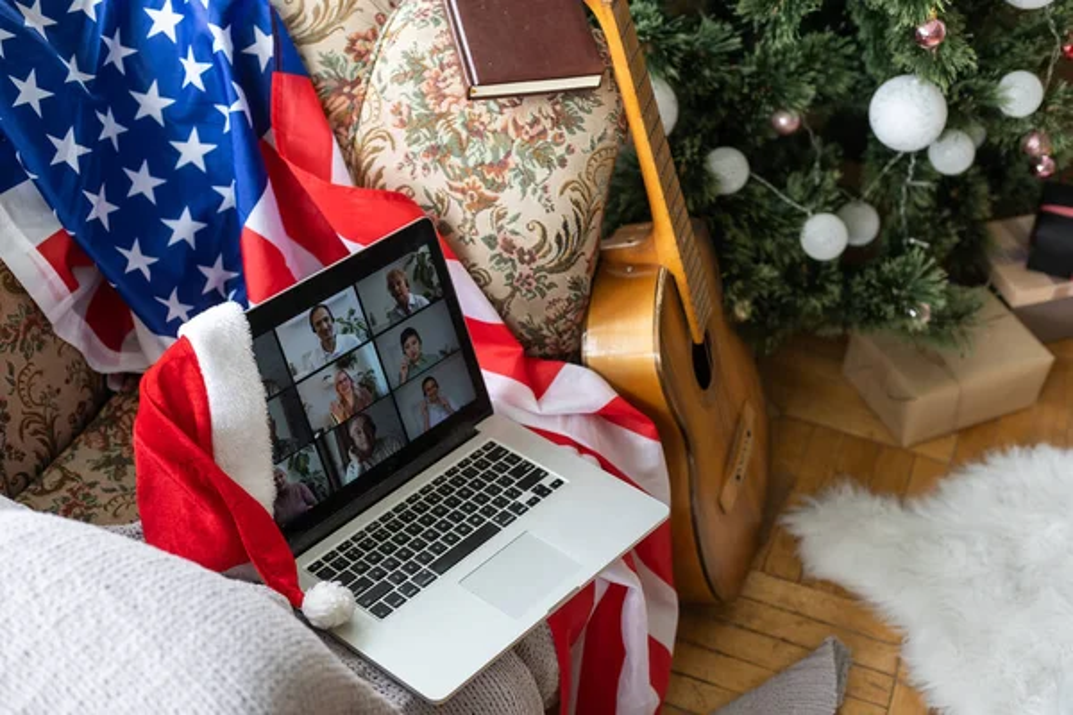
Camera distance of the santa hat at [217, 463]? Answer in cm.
approx. 151 centimetres
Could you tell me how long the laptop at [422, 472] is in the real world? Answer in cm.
approx. 39 centimetres
